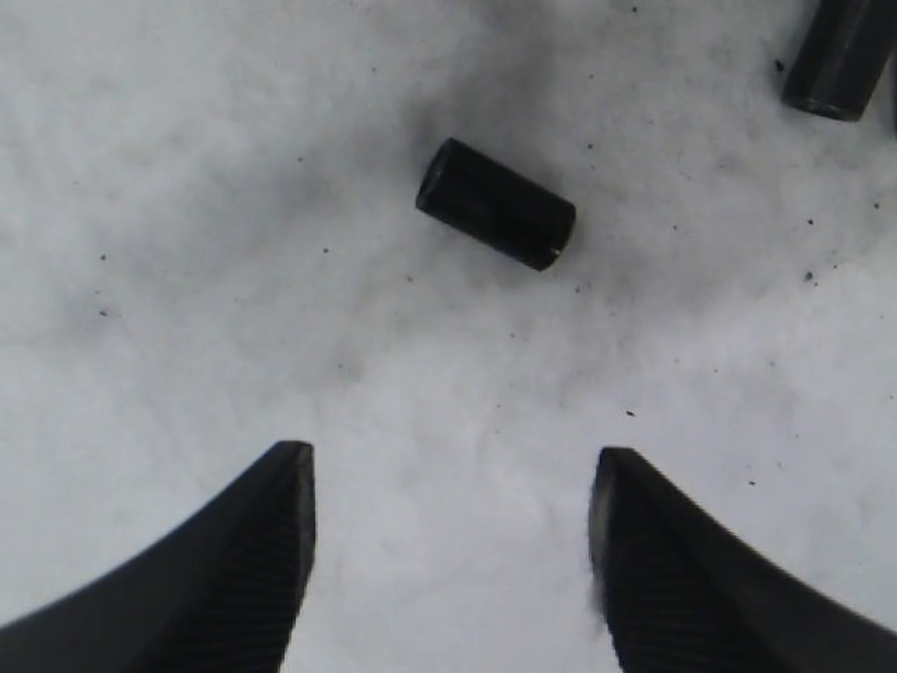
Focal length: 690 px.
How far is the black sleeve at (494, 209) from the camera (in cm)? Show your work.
True size ≈ 1.7 cm
Edge pixels: (478, 240), (515, 172)
Size in the image = √((515 - 478)² + (240 - 172)²) = 77 px
Depth = focal length × true size / size in the image = 690 × 1.7 / 77 = 15.2 cm
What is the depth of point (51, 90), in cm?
14.4
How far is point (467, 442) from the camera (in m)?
0.183
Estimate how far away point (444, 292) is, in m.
0.169
